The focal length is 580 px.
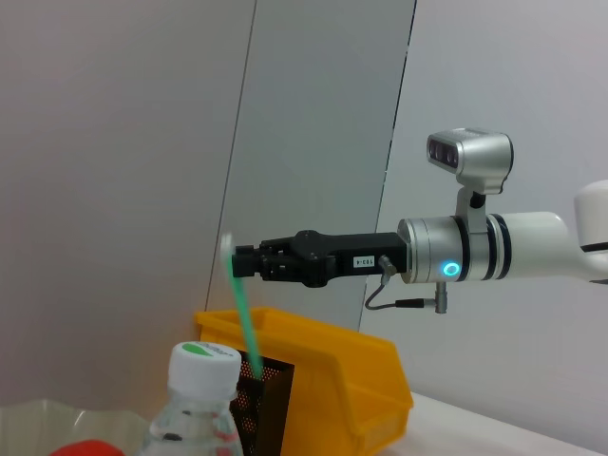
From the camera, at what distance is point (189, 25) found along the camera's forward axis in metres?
0.552

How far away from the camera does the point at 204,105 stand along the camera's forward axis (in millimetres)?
589

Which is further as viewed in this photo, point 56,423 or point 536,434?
point 536,434

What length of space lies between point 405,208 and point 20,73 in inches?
26.17

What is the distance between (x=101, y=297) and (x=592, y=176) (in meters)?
0.688

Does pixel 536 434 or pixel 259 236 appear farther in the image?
pixel 536 434

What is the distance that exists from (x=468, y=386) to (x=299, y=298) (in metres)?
0.316

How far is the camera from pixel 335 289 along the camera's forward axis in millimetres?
910

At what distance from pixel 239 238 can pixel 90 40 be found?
0.285 meters

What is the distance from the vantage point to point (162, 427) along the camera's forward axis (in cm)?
24.8

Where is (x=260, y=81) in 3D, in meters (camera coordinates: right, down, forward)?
(-0.042, -0.168, 0.654)

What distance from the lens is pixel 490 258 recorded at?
499 mm

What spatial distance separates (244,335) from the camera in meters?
0.584

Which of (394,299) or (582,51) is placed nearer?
(582,51)

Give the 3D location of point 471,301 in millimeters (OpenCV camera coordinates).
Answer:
(274, 113, 915)

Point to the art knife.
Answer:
(245,322)

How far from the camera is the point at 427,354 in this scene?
0.947 metres

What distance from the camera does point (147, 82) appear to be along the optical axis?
0.524m
